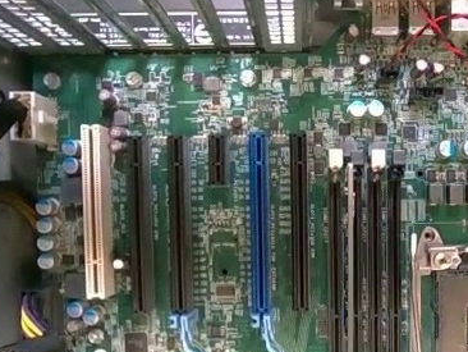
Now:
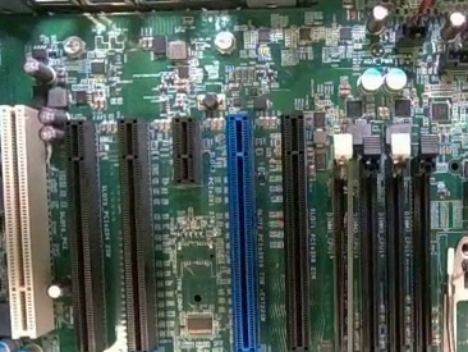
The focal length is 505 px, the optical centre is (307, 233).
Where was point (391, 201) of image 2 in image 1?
[372, 199]
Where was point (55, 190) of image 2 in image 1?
[117, 187]
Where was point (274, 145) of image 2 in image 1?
[284, 156]
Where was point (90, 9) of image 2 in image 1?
[145, 51]
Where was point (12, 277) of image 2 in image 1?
[87, 252]
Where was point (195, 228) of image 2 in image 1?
[223, 218]
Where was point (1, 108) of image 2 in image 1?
[82, 126]
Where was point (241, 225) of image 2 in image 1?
[258, 216]
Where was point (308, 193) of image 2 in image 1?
[309, 193]
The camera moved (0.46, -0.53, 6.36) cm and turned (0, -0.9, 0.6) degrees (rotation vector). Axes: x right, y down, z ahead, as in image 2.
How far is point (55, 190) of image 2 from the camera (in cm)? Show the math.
Match in image 1: (117, 187)
Lens distortion: small
Corrected for the turn = (117, 187) rotated by (0, 0.9, -0.6) degrees = (126, 189)
Disparity in x = 126 - 55 = 71 px
Pixels from centre = 126 - 307 = -181 px
Depth = (focal length * move right - pixels from centre * move ahead) / disparity = (505 * 0.46 - (-181) * 6.36) / 71 = (232.3 - (-1151.16)) / 71 = 1383.46 / 71 = 19.5 cm
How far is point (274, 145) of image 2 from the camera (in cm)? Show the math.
Match in image 1: (284, 156)
Lens distortion: small
Corrected for the turn = (284, 156) rotated by (0, 0.9, -0.6) degrees = (291, 156)
Disparity in x = 291 - 274 = 17 px
Pixels from centre = 291 - 307 = -16 px
Depth = (focal length * move right - pixels from centre * move ahead) / disparity = (505 * 0.46 - (-16) * 6.36) / 17 = (232.3 - (-101.76)) / 17 = 334.06 / 17 = 19.7 cm
